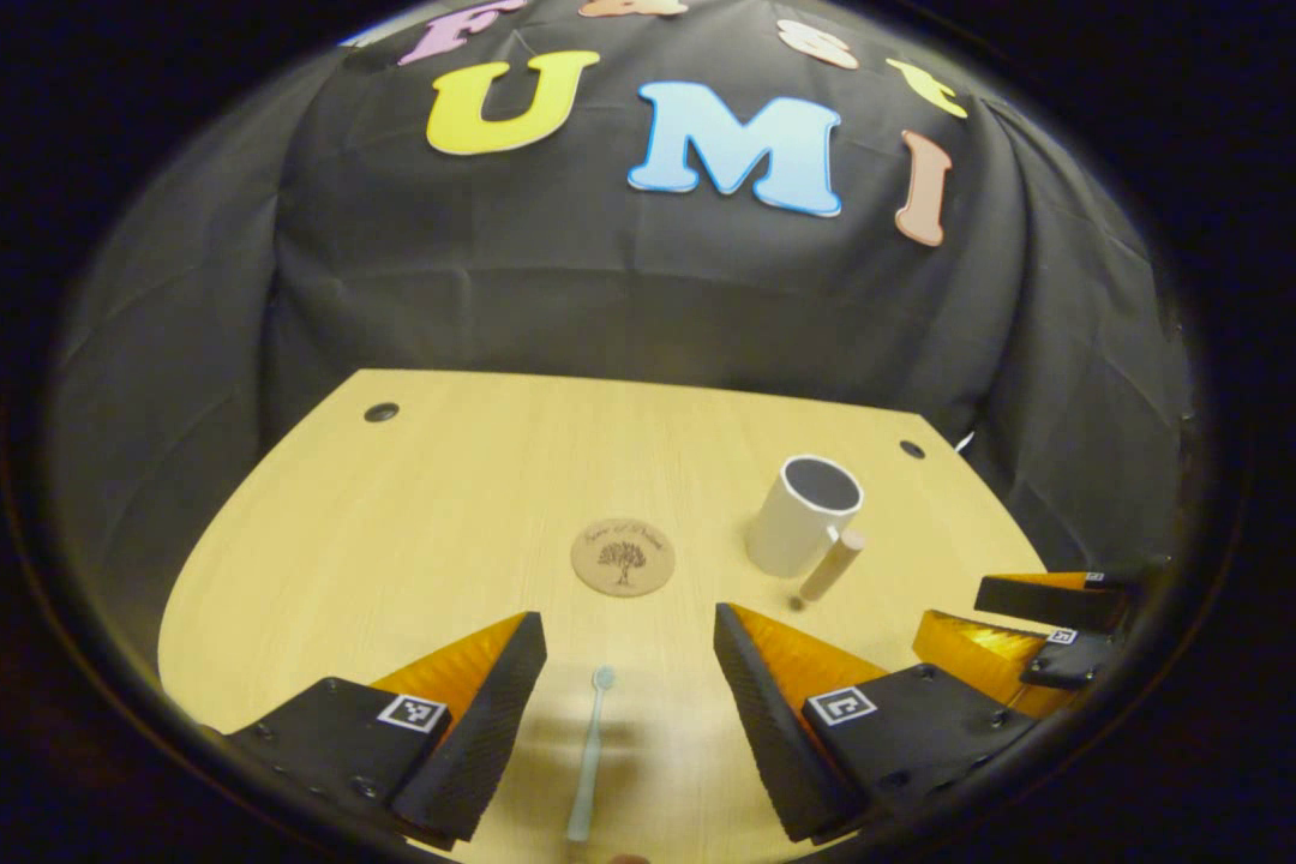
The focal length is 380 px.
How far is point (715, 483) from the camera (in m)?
0.46
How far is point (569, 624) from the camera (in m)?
0.27
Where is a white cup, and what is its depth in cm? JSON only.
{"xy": [831, 499], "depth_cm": 32.5}
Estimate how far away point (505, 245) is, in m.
0.64
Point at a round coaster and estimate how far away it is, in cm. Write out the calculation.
Location: (622, 550)
Edge pixels: (571, 558), (673, 558)
Apparent size = 673 - 571 = 102 px
Physical size ≈ 9.5 cm
Distance = focal length × physical size / apparent size = 380 × 9.5 / 102 = 35.4 cm
